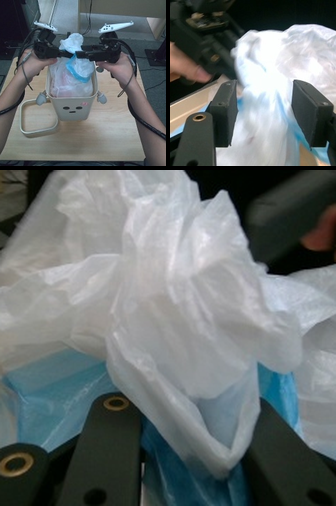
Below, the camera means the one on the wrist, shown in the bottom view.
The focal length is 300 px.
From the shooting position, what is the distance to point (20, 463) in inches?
2.28

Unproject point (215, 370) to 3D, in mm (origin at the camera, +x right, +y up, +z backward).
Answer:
(11, -8, -71)

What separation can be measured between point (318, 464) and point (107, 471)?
39 mm

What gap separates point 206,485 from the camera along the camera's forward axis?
7.2cm

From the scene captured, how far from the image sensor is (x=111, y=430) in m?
0.06

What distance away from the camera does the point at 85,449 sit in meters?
0.06

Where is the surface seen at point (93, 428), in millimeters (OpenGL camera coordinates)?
(-16, -20, -65)

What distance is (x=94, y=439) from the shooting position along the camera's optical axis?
62 millimetres

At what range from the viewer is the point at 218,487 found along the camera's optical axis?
0.07 meters

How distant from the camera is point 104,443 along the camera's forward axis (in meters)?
0.06

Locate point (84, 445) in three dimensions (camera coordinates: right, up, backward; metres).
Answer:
(-0.017, -0.022, -0.060)

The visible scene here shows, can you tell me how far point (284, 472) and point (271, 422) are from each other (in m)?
0.01

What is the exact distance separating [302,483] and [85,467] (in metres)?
0.04

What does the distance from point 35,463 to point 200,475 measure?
38 millimetres

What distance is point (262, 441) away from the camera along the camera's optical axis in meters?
0.07

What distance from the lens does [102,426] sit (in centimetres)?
6.6
